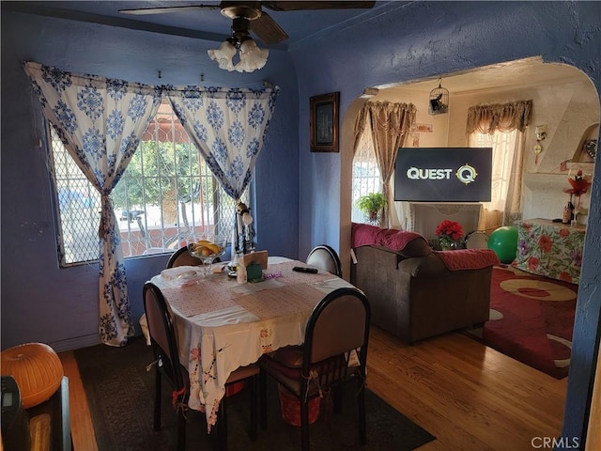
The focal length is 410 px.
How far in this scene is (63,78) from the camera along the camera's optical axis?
2961 mm

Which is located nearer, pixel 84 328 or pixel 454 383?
pixel 454 383

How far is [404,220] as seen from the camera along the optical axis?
5914mm

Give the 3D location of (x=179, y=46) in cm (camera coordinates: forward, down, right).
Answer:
(336, -145, -98)

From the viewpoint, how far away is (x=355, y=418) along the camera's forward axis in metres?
2.45

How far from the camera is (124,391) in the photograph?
107 inches

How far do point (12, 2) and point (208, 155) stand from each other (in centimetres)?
166

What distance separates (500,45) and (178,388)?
2435 mm

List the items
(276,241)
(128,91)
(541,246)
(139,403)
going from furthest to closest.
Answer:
(541,246) → (276,241) → (128,91) → (139,403)

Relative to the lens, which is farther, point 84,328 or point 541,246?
point 541,246

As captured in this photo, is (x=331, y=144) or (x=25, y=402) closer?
(x=25, y=402)

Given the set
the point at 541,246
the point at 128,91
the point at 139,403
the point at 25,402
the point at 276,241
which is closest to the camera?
the point at 25,402

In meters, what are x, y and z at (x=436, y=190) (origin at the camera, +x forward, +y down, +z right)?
(5.37, -0.46, 1.76)

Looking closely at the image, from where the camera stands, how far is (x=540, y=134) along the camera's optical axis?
17.8 ft

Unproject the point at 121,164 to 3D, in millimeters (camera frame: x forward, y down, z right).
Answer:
(3266, -478, -1412)

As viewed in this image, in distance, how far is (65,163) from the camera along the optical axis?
313cm

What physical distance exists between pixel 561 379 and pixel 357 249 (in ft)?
5.85

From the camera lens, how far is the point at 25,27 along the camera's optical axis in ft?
9.18

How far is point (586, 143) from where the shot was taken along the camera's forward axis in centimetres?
502

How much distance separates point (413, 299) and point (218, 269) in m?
1.52

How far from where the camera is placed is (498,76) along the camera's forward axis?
4832 mm

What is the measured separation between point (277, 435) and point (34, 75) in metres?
2.85

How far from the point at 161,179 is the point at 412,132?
3.77m
